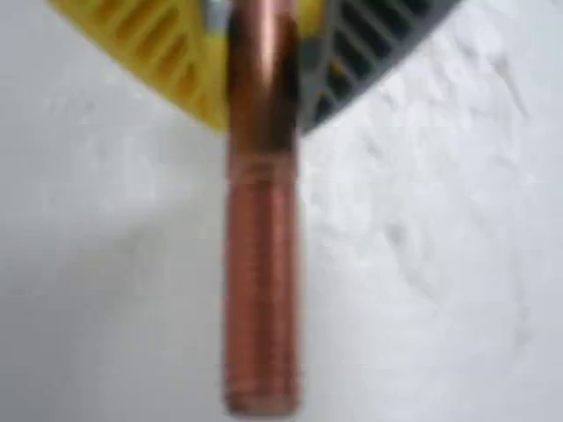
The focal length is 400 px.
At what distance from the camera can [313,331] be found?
151 mm

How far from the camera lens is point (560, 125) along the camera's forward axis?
4.88 inches

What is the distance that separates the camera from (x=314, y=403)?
0.16 metres

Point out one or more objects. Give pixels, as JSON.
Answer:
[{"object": "copper bolt", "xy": [261, 265]}]

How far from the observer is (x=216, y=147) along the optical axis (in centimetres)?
13.2
